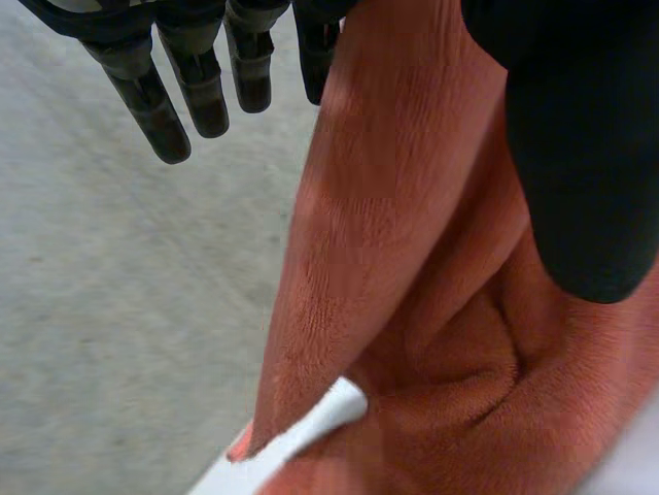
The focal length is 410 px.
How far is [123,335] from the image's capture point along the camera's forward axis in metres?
0.481

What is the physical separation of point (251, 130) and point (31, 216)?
30.5 cm

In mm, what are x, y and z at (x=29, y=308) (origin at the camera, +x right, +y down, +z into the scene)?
(-336, 65, 447)

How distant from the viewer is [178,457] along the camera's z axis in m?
0.479

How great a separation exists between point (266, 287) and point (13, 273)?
291 millimetres

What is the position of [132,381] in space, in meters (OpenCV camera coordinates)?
(-0.235, 0.154, 0.475)

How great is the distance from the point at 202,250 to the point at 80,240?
142mm

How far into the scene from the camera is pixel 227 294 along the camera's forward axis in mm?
543

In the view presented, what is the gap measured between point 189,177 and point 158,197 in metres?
0.051

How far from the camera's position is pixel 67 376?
0.449m

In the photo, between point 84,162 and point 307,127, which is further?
point 307,127

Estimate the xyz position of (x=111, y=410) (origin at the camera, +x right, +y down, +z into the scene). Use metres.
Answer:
(-0.251, 0.183, 0.460)

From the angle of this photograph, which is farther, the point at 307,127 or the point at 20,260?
the point at 307,127

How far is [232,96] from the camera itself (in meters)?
0.603

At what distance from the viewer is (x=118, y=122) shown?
530mm

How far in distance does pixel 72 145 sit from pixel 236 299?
28.1 centimetres

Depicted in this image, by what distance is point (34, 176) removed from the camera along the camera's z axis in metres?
0.476

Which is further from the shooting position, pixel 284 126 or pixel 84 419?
pixel 284 126

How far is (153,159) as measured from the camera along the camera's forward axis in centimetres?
53.9

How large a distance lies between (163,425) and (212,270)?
19.6 cm

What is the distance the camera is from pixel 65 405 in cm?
44.3
